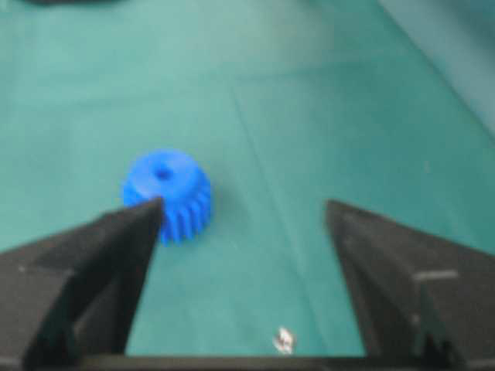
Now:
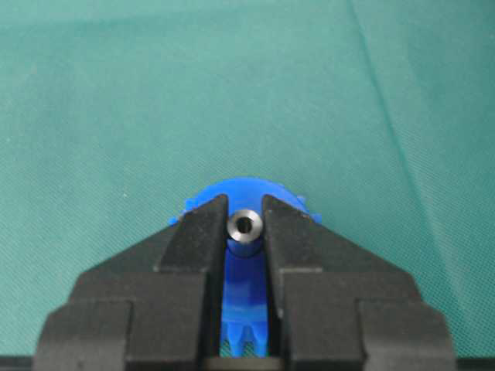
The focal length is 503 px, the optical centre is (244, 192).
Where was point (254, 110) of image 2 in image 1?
[175, 136]
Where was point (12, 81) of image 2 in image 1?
[35, 129]
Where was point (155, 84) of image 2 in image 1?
[118, 127]
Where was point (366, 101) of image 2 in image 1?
[238, 129]
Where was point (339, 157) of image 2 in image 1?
[221, 155]
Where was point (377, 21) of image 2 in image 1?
[245, 91]
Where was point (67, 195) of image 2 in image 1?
[70, 181]
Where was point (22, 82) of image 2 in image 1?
[41, 130]
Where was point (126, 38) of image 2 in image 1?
[101, 106]
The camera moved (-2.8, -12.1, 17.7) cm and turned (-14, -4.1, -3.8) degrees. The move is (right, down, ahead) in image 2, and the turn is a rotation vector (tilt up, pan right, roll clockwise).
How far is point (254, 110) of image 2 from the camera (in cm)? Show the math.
Same point in image 1: (175, 136)
Lens distortion: small
Without the rotation = (175, 136) rotated by (14, 4.1, 3.8) degrees = (217, 3)
Disparity in y = 3 - 110 = -107 px
Pixels from centre = 3 - 192 = -189 px
Depth = (focal length * move down - pixels from centre * move ahead) / disparity = (503 * (-12.1) - (-189) * 17.7) / (-107) = (-6086.3 - (-3345.3)) / (-107) = -2741 / (-107) = 25.6 cm
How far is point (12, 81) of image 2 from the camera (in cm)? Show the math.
Same point in image 1: (35, 129)
Lens distortion: small
Without the rotation = (35, 129) rotated by (14, 4.1, 3.8) degrees = (73, -12)
Disparity in y = -12 - 81 = -93 px
Pixels from centre = -12 - 192 = -204 px
Depth = (focal length * move down - pixels from centre * move ahead) / disparity = (503 * (-12.1) - (-204) * 17.7) / (-93) = (-6086.3 - (-3610.8)) / (-93) = -2475.5 / (-93) = 26.6 cm
